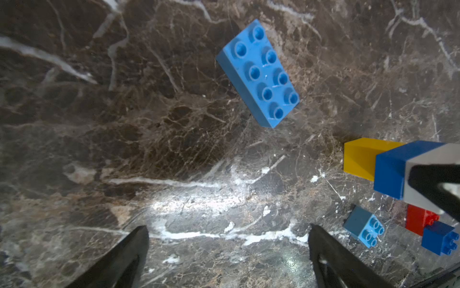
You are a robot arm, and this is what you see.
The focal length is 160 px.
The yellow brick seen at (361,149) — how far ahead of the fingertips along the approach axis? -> 8.0 cm
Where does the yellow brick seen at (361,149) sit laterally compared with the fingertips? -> 13.5 cm to the right
